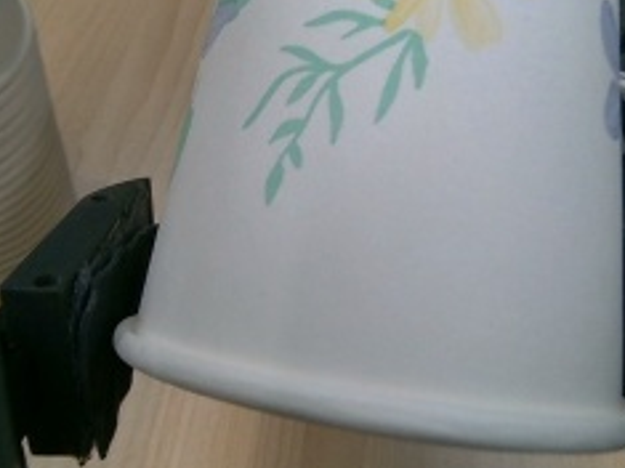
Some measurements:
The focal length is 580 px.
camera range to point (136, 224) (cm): 9.0
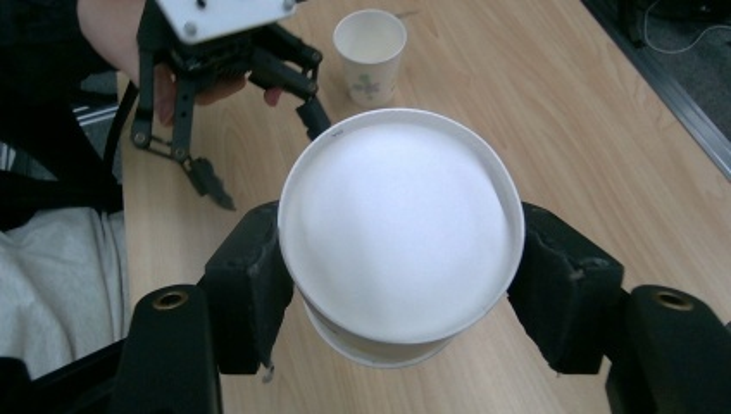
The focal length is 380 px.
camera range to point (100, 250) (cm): 38.5
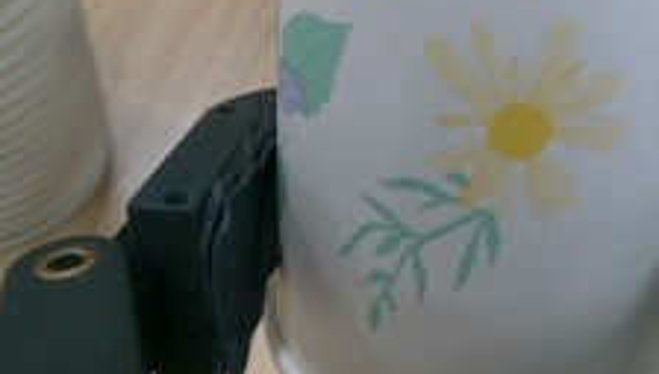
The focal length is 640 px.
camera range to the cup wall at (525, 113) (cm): 6.3
